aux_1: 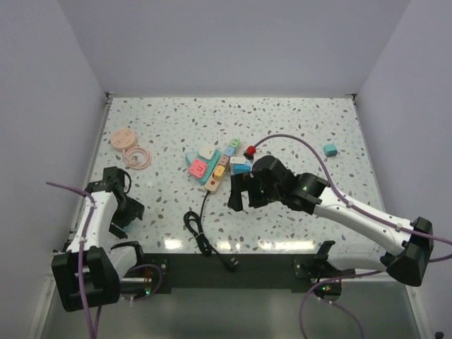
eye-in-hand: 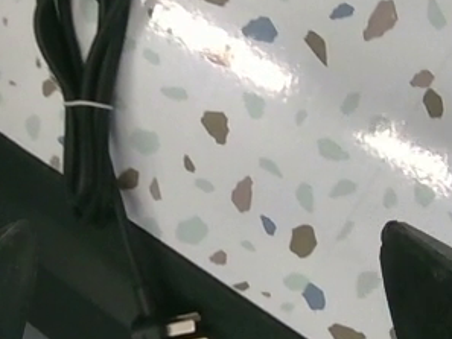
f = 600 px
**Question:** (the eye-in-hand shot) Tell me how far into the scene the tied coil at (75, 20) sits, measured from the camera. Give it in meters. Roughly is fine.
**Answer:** Looks like 0.35 meters.

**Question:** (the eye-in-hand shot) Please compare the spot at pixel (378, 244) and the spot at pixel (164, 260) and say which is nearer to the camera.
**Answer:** The spot at pixel (378, 244) is the nearer one.

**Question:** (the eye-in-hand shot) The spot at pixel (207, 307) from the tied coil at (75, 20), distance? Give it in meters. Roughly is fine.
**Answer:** About 0.18 meters, straight-line.

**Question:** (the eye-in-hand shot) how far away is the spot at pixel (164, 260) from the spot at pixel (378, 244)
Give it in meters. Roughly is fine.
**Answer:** Estimated: 0.13 meters.

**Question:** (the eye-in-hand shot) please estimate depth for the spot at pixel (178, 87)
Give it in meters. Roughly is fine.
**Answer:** 0.33 meters.

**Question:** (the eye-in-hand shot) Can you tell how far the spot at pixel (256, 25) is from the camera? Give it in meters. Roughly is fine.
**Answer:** It's about 0.30 meters away.

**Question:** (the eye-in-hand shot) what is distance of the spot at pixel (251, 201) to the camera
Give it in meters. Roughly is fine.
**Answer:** Close to 0.33 meters.

